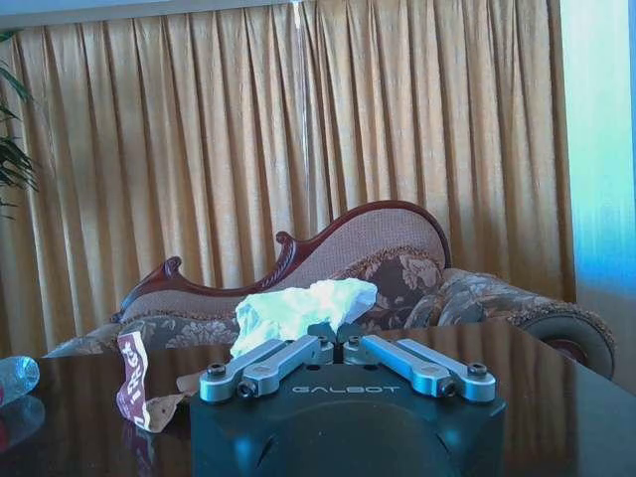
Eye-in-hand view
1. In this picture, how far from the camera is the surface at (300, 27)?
2.40 m.
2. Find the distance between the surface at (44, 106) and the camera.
2.42 m.
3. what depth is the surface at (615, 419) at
0.41 m.
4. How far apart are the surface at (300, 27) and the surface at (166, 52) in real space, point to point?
0.85 m.
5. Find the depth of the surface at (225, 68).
2.41 m.
